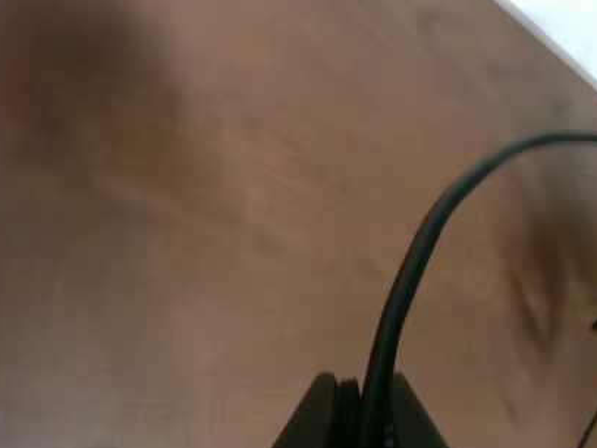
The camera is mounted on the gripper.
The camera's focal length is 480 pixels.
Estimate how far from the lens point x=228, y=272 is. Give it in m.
0.293 m.
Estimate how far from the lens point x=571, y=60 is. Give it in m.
0.597 m.
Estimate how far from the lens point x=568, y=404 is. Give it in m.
0.470 m.
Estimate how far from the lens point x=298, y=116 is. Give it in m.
0.341 m.
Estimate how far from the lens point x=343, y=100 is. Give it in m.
0.366 m.
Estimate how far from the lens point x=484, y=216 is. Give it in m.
0.442 m.
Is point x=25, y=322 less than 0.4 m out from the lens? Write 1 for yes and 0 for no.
1
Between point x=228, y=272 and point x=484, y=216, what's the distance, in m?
0.269 m.
